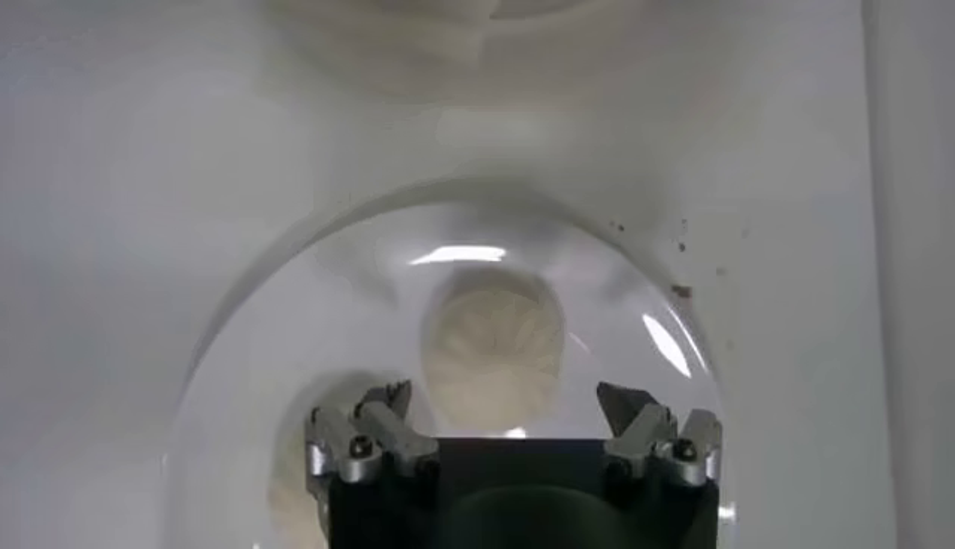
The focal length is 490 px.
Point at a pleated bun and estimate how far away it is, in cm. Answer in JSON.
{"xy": [494, 340], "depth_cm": 29.7}
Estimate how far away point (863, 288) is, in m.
0.339
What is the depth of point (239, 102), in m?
0.297
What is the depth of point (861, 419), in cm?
32.9
